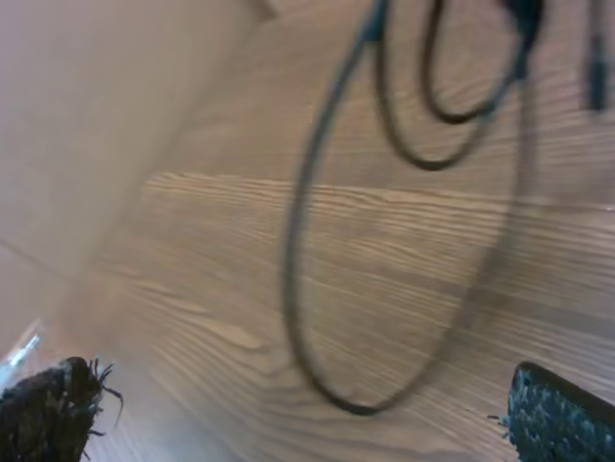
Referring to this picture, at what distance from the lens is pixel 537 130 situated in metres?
0.304

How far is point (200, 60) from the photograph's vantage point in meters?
0.781

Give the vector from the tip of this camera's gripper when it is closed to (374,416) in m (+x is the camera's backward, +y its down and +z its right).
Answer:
(-0.166, 0.082, 0.042)

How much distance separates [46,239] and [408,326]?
0.618 meters

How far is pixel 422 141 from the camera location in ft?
1.215

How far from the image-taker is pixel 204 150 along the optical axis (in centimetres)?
66.0

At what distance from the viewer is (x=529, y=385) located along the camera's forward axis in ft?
0.283

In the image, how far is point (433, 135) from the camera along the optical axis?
367mm

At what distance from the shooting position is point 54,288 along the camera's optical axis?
26.77 inches

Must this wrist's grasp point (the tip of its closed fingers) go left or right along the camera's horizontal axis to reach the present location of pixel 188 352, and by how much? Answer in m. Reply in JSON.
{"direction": "left", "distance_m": 0.116}

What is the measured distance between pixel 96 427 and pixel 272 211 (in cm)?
29.2

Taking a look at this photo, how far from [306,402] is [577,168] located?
9.53 inches

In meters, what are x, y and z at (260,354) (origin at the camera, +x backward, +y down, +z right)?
(-0.348, 0.103, -0.039)

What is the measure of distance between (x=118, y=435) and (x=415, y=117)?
16.61 inches

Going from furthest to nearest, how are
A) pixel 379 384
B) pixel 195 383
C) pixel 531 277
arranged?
pixel 195 383 → pixel 379 384 → pixel 531 277

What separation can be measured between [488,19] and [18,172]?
66.4 centimetres

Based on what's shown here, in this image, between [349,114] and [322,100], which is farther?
[322,100]

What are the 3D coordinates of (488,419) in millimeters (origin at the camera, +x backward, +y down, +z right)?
(-223, 102, 98)

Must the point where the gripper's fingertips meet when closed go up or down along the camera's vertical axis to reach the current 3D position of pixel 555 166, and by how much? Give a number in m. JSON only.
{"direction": "up", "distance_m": 0.078}

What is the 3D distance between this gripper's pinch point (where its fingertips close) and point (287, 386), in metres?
0.235

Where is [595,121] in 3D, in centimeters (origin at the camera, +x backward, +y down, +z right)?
(-28.0, -7.5, 19.6)

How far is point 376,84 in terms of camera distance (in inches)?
18.38

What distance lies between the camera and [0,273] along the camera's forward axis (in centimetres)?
63.1

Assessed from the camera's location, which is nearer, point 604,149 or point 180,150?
point 604,149

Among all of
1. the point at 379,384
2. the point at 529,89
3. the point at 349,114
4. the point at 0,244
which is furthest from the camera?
the point at 0,244

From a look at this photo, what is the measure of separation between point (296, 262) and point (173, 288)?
0.185m

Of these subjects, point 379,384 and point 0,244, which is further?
point 0,244
